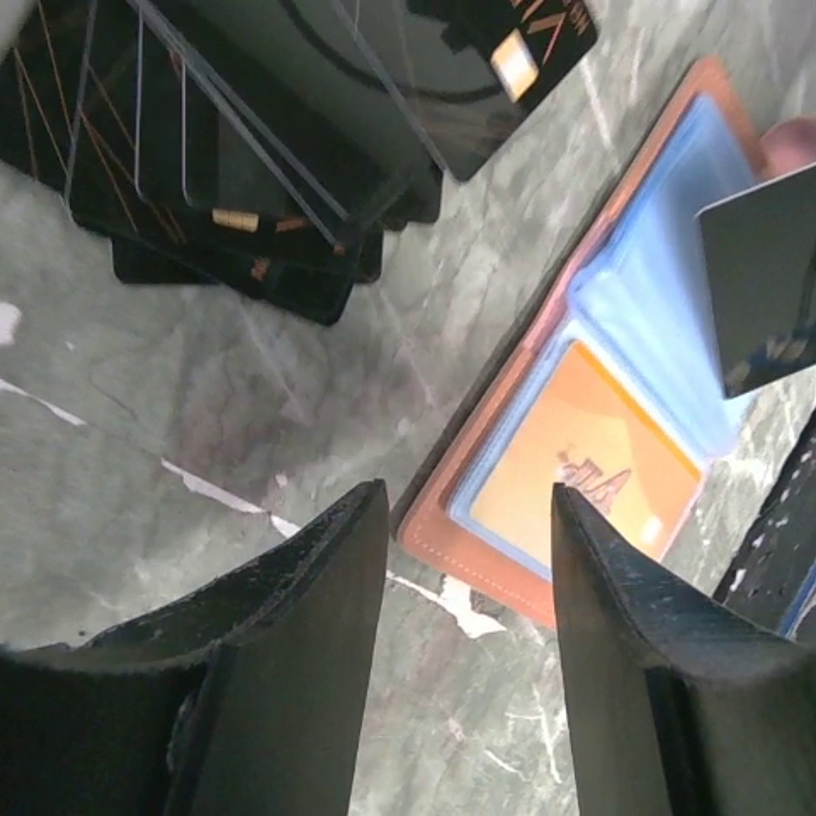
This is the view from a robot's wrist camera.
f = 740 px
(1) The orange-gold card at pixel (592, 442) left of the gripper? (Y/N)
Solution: N
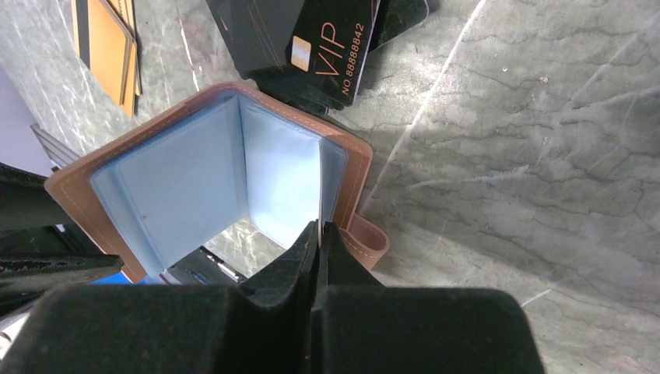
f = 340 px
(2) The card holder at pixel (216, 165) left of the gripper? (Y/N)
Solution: Y
